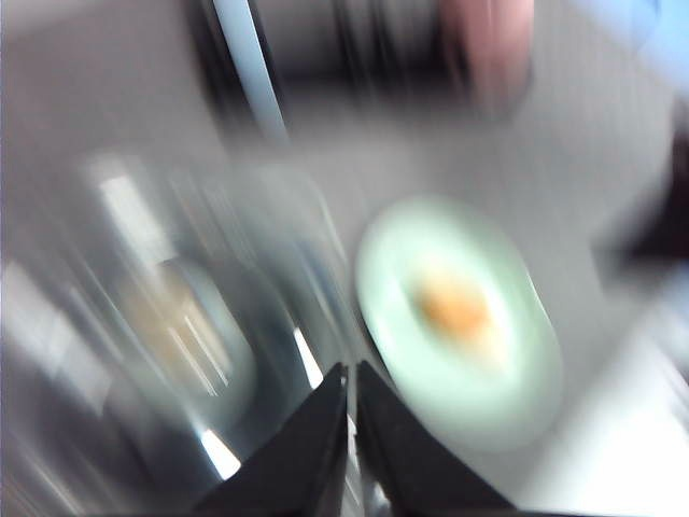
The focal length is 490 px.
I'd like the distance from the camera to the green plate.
approximately 50.7cm
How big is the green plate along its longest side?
approximately 30.0cm
